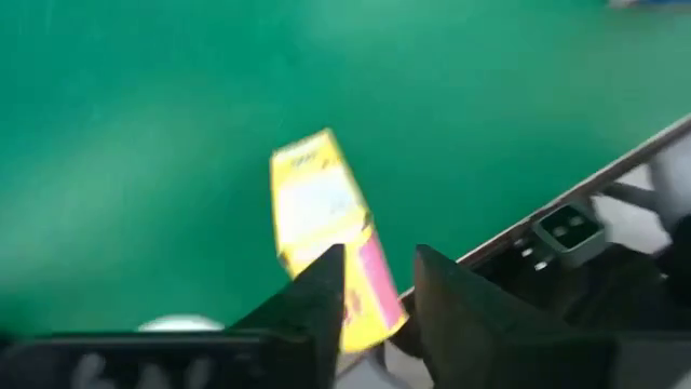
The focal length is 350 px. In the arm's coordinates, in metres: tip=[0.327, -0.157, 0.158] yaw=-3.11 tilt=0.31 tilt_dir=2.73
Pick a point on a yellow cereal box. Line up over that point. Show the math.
Yellow cereal box: at (322, 216)
Where the gripper would land: (299, 123)
Gap right in the picture: about -0.006 m, ignoring height (the point only appears right of the landing spot because of the viewpoint)
Gap up in the picture: about -0.019 m
Picture right, in the arm's axes = (cos(yaw), sin(yaw)) = (cos(-3.11), sin(-3.11)) = (-1.000, -0.032)
Picture up, in the arm's axes = (-sin(yaw), cos(yaw)) = (0.032, -1.000)
Move = gap right * picture right + gap up * picture up = -0.006 * (-1.000, -0.032) + (-0.019) * (0.032, -1.000) = (0.005, 0.019) m
Goal = tip + move = (0.327, -0.157) + (0.005, 0.019) = (0.332, -0.138) m
Length of the move = sqrt(0.005^2 + 0.019^2) = 0.01965 m
Lined up to begin with (within 0.02 m)? 0.01965 < 0.02, so yes
